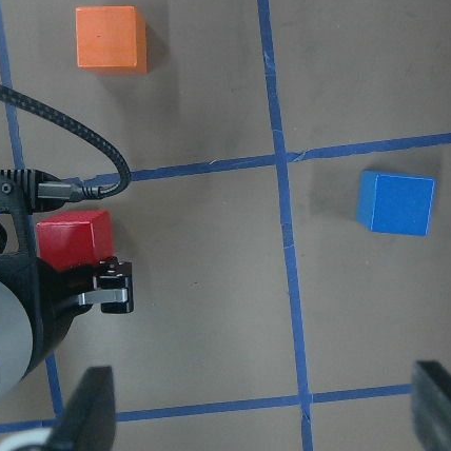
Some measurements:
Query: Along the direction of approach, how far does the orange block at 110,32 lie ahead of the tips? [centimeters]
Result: 25.6 centimeters
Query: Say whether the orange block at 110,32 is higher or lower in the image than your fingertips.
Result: Higher
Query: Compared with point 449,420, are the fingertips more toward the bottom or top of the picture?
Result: Top
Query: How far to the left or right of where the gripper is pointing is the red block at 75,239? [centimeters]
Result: 13.3 centimeters to the left
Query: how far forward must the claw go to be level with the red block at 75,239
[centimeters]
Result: 23.9 centimeters
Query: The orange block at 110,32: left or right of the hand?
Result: Left
